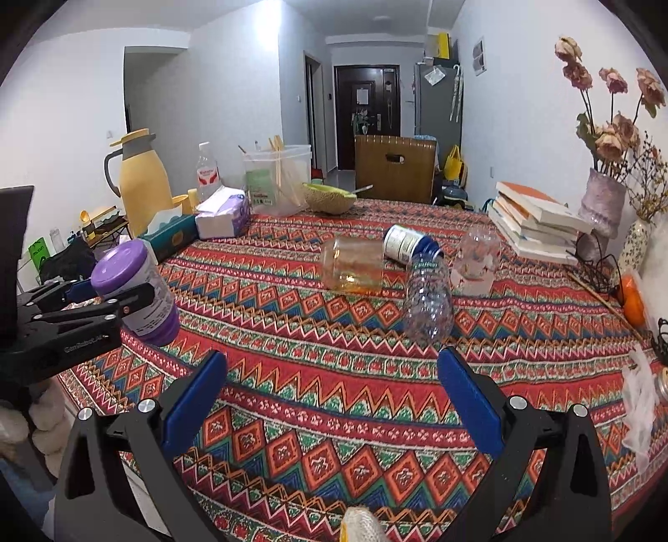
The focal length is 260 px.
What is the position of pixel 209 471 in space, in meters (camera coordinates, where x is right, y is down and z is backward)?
(-0.110, 0.175, -0.161)

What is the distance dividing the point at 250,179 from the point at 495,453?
0.695m

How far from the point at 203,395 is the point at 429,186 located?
1206mm

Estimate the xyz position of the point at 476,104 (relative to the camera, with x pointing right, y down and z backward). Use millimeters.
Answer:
(1322, -1567, -1680)

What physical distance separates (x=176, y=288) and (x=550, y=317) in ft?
2.065

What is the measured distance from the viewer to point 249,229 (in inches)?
23.08

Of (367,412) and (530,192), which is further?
(530,192)

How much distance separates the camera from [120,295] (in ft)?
0.462

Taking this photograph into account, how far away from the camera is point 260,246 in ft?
1.678

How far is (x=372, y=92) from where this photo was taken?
3.689 m

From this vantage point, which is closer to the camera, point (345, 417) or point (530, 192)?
point (345, 417)

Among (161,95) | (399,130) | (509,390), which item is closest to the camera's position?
(509,390)

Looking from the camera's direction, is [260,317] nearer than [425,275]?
No

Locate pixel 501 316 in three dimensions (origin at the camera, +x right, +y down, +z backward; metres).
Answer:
(0.242, 0.057, -0.308)

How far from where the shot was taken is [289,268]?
1.432 feet

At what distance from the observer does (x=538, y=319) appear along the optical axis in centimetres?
29.1

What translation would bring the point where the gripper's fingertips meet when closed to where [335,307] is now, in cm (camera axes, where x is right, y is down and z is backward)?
(0.3, 0.6, -22.0)

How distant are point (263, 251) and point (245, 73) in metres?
2.854

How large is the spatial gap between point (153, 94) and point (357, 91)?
11.230 feet

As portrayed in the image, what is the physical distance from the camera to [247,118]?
240.4 centimetres

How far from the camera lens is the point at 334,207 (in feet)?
1.955

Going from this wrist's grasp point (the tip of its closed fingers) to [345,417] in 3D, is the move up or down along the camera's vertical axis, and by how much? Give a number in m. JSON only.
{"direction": "down", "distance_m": 0.096}

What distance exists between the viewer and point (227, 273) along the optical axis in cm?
43.0

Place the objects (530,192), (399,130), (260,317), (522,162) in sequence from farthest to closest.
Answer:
(399,130) > (522,162) > (530,192) > (260,317)

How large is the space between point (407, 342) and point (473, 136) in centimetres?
249.4

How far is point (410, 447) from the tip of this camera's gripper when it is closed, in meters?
0.144

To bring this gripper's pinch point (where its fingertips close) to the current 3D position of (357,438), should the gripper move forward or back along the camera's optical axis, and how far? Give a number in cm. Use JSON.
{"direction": "forward", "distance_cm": 6.6}
